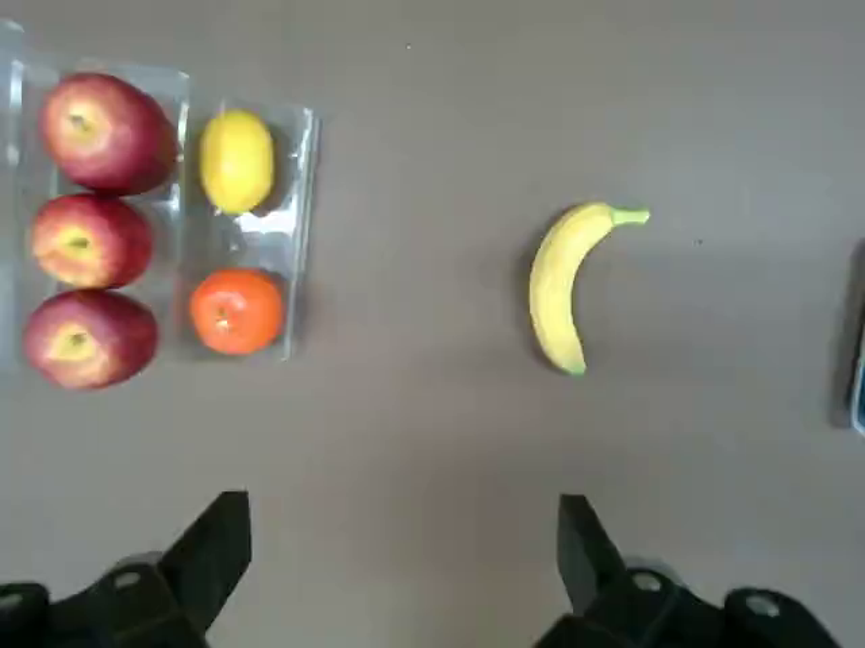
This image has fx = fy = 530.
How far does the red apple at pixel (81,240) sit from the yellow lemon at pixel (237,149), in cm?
13.5

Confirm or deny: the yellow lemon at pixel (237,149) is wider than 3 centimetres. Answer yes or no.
Yes

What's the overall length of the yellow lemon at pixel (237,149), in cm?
8.3

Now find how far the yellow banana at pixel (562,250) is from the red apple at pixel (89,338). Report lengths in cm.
38.8

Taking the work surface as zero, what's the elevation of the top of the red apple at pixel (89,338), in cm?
14.9

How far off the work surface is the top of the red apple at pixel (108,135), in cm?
14.9

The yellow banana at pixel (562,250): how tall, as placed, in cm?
3.3

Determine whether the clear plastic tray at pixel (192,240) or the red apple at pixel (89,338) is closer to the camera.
red apple

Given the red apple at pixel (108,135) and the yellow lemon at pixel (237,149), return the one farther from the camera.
yellow lemon

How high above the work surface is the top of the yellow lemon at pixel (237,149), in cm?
7.1

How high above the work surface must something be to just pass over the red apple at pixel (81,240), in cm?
14.4

